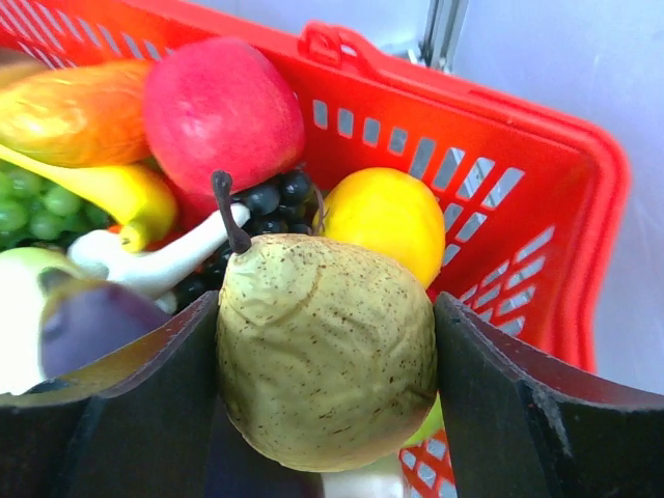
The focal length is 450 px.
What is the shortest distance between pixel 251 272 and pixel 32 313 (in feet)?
0.515

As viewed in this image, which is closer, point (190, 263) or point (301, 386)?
point (301, 386)

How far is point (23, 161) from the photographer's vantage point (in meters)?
0.252

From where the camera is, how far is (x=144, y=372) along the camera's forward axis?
0.082 meters

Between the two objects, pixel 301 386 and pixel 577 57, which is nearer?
pixel 301 386

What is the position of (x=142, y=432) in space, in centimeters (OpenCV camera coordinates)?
(-3.3, 3.2, 7.8)

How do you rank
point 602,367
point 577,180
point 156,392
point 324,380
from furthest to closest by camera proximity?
point 602,367, point 577,180, point 324,380, point 156,392

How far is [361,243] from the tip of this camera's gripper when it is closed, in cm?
8.6

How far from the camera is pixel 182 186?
21.2 centimetres

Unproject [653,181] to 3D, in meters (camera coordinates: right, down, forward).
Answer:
(0.195, -0.041, 0.269)

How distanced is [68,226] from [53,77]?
0.305 feet

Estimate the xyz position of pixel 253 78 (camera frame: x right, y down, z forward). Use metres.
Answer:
(-0.035, -0.075, 0.198)

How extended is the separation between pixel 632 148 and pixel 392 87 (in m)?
0.176

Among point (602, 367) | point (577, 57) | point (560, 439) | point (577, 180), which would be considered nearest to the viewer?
point (560, 439)

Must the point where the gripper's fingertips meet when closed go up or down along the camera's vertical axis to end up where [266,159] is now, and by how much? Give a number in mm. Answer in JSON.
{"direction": "up", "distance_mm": 58}

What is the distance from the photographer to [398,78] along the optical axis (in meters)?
0.206

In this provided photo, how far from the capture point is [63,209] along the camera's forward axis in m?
0.272

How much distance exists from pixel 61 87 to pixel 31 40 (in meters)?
0.147

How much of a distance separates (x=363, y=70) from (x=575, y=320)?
14.3cm

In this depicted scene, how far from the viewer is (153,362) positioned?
0.088 m

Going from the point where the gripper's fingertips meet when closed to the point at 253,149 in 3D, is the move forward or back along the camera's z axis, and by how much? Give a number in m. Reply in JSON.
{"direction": "forward", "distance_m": 0.051}

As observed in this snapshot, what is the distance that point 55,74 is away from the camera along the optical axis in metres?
0.225

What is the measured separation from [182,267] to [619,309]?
310mm

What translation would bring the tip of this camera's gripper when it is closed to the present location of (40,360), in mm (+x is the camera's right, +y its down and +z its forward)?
(-104, 23, 10)

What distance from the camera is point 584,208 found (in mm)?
187

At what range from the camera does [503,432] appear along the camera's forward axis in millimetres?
83
